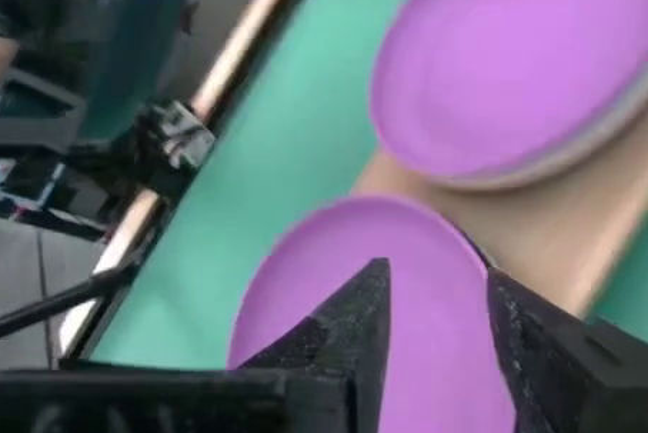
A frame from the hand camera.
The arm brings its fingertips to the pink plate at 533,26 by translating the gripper 8 centimetres right, 5 centimetres up and 21 centimetres forward.
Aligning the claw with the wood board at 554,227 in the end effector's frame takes 8 centimetres right and 5 centimetres down.
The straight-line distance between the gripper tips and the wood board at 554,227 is 17 centimetres.
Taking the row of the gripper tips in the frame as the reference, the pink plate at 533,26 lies above it.
